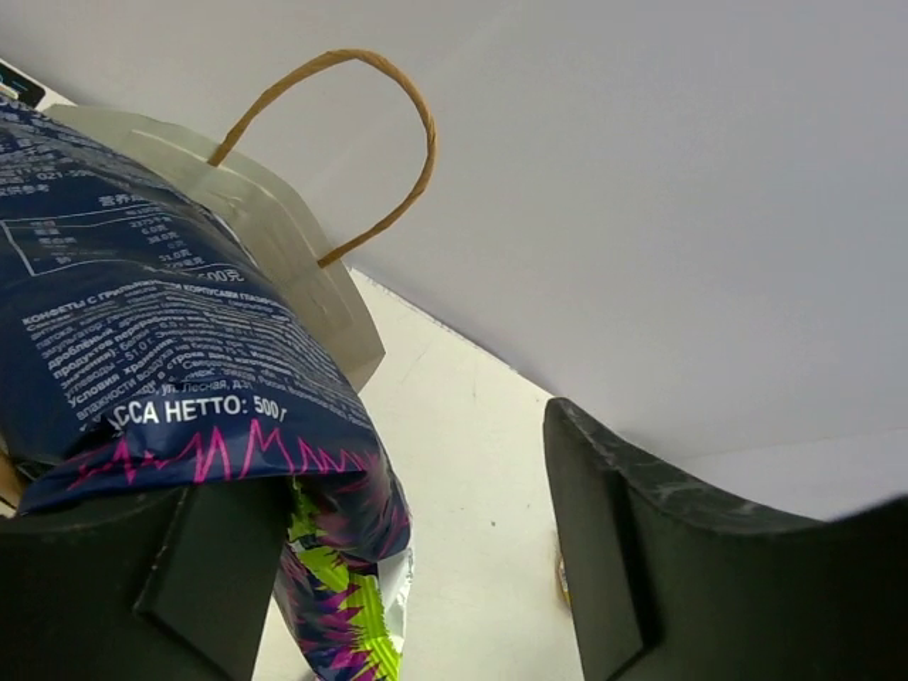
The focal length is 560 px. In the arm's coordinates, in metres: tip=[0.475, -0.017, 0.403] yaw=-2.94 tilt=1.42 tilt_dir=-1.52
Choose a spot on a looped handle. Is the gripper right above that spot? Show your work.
Looped handle: pixel (224, 148)
Spot straight below the gripper: (66, 543)
Gap right in the image ≈ -0.037 m, after correcting for the viewing angle (in raw pixels, the point is right of the landing spot)
Gap up in the image ≈ 0.147 m
Image right, in the arm's axes = (cos(yaw), sin(yaw)) = (cos(-2.94), sin(-2.94)) = (-0.980, -0.200)
Image up, in the arm's axes = (-sin(yaw), cos(yaw)) = (0.200, -0.980)
Move = gap right × image right + gap up × image up = -0.037 × (-0.980, -0.200) + 0.147 × (0.200, -0.980) = (0.066, -0.137) m
New position = tip + move = (0.475, -0.017) + (0.066, -0.137) = (0.541, -0.154) m
Distance to move = √(0.066² + (-0.137)²) = 0.152 m
Lined up (within 0.02 m)? 0.152 ≥ 0.02, so no
